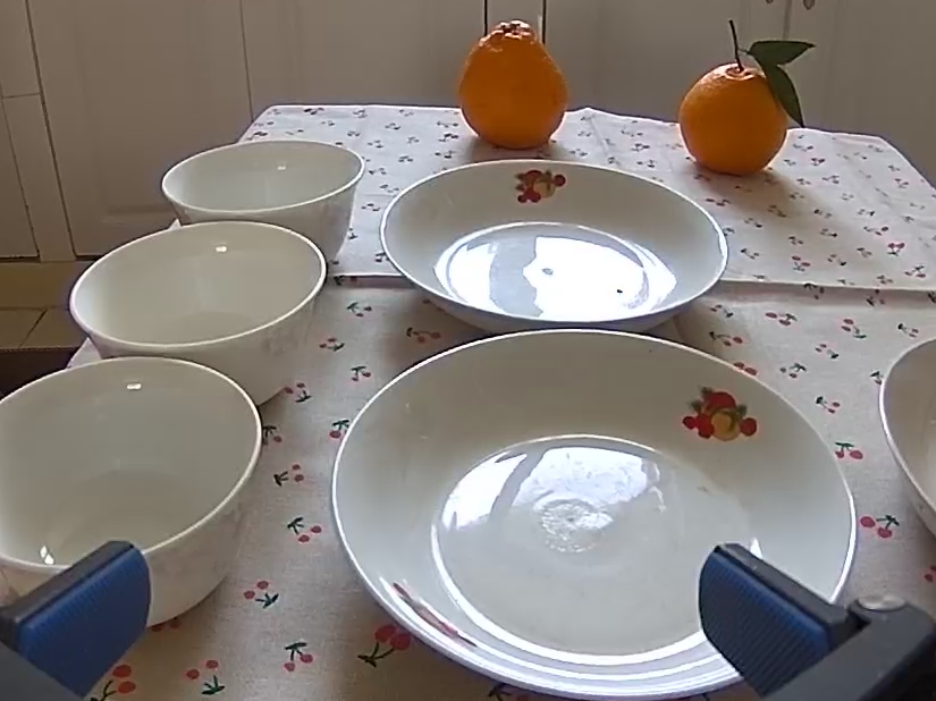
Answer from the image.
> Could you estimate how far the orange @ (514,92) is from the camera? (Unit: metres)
Somewhere near 0.597 metres.
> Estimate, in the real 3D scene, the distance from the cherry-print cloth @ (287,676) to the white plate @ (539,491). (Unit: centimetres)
12.0 centimetres or so.
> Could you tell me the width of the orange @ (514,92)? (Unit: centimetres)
Roughly 7.8 centimetres.
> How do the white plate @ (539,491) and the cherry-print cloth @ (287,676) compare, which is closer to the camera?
I'd say the cherry-print cloth.
